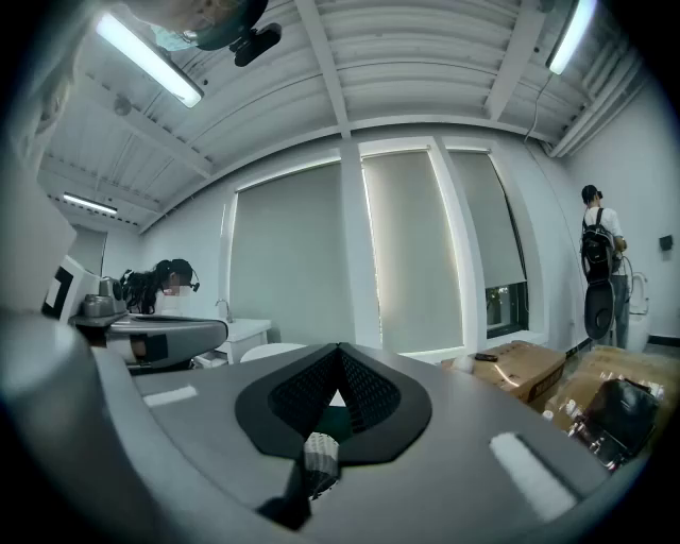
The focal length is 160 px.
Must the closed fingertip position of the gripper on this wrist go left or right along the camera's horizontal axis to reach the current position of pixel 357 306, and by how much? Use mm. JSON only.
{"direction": "right", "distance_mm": 140}

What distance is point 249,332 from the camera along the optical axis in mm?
1117

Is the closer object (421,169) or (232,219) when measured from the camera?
(421,169)

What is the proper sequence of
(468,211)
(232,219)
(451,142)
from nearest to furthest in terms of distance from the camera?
(468,211) → (451,142) → (232,219)

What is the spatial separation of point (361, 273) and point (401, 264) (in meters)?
0.380

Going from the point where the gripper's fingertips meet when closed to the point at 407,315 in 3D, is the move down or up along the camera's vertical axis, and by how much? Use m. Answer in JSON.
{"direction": "down", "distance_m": 0.377}

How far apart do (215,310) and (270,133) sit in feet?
6.922

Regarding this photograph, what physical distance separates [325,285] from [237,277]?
1095 mm

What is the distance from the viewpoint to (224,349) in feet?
3.059

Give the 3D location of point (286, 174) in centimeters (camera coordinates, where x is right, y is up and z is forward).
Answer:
(-66.4, 110.4, 175.7)

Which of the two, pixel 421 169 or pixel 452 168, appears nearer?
pixel 452 168

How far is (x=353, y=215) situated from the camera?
4.523ft

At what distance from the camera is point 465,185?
1316 mm

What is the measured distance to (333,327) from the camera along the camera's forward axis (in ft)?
4.649

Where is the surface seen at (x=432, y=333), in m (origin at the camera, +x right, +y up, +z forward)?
(0.804, -0.592, 1.236)

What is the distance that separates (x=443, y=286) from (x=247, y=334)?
65.81 inches

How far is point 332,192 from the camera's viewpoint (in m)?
1.610

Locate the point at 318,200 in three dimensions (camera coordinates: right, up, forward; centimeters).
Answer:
(-24.0, 69.0, 162.8)

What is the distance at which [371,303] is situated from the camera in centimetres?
124.3

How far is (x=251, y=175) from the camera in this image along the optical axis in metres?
1.701

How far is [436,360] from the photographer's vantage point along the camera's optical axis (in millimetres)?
1123

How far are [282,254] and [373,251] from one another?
935 millimetres

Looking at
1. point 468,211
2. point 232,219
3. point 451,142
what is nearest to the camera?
point 468,211

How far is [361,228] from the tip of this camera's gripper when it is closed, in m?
1.305

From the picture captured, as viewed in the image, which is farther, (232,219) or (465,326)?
(232,219)

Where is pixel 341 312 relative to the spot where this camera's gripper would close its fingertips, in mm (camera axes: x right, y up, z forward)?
(13, -377, 1316)

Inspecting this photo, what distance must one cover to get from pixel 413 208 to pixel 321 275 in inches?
42.81
